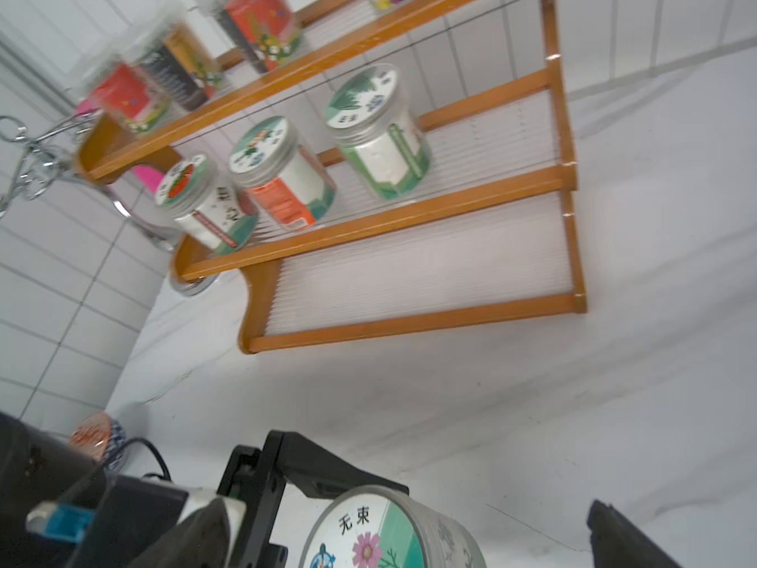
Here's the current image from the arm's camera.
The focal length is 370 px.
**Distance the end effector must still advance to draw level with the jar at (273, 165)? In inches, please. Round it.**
13 inches

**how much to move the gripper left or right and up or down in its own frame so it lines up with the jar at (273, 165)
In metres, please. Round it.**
Left: 0.13 metres / up: 0.05 metres

